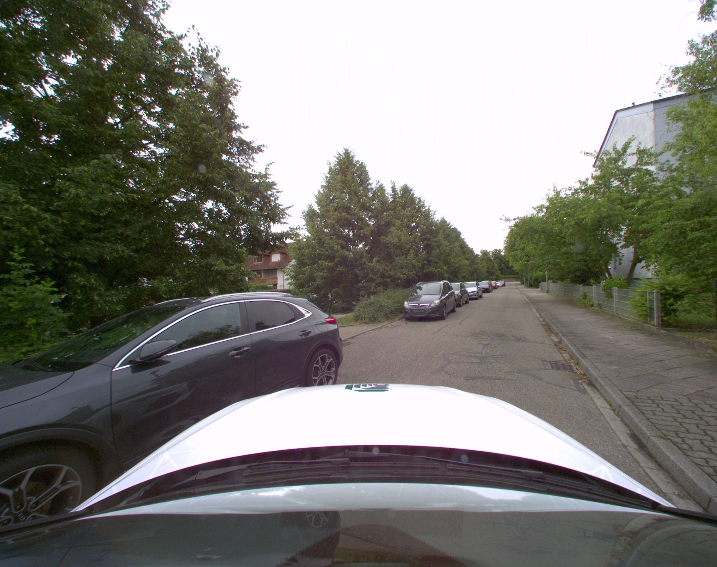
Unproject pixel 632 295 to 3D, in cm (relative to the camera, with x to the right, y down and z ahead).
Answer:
(770, 38, 767)

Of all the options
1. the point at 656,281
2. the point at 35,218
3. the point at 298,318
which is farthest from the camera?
the point at 656,281

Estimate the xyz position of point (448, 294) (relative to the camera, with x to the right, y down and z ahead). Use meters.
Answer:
(3.83, 0.57, 12.08)

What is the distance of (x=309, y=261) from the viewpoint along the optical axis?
50.3 ft

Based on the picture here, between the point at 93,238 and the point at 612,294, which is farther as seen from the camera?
the point at 612,294

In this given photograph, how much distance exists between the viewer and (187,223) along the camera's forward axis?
6637 millimetres

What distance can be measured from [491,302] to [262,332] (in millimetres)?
17563

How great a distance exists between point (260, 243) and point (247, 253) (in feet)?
2.15

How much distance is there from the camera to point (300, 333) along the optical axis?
11.5 ft

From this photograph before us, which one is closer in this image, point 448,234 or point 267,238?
point 267,238

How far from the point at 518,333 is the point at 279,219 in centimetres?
827

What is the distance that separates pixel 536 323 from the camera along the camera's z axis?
31.0ft

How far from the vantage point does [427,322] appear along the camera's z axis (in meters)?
10.4

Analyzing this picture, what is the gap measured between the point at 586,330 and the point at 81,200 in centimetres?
1113

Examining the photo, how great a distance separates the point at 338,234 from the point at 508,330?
32.0 feet

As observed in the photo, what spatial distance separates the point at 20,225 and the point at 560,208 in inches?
780

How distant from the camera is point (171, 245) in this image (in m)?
6.52

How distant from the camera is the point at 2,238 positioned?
14.1 ft

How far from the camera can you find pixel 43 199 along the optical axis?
4831 millimetres

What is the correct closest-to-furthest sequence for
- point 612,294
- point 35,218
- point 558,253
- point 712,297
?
point 35,218
point 712,297
point 612,294
point 558,253

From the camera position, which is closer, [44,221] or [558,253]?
[44,221]

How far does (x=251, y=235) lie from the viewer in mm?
8513

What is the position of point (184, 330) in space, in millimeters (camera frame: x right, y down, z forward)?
(-2439, 657, 3663)
